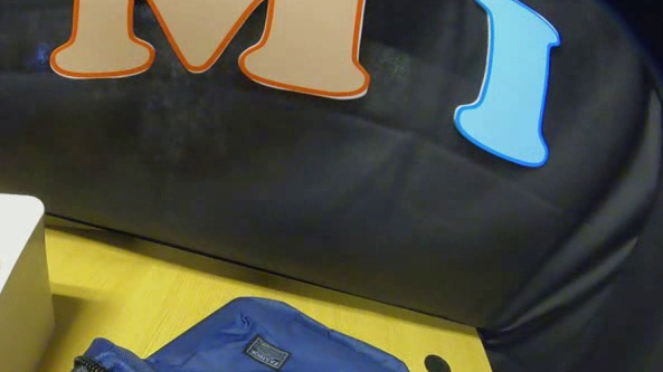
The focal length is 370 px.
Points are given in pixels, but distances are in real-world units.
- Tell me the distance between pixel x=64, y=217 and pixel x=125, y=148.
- ~20.6 centimeters
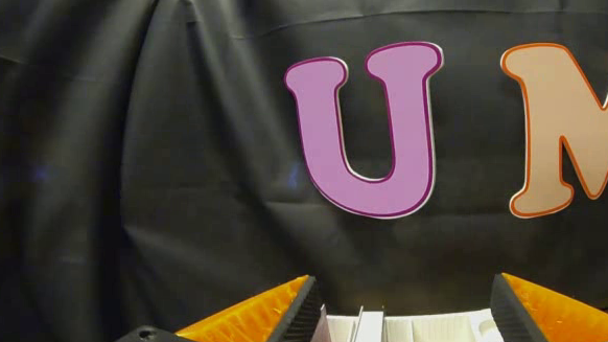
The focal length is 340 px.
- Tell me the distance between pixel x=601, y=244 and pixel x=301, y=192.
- ~56.2 centimeters
